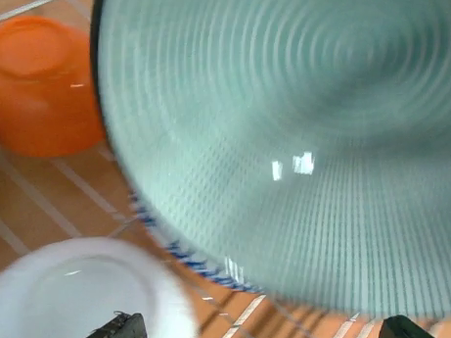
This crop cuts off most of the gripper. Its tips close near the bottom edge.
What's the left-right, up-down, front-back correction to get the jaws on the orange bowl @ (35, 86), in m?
Left 0.159 m, up 0.028 m and forward 0.199 m

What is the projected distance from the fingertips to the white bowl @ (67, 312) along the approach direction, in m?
0.055 m

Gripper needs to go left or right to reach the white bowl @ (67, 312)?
Left

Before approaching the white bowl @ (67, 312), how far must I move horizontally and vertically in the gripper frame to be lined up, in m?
Left 0.085 m and down 0.044 m

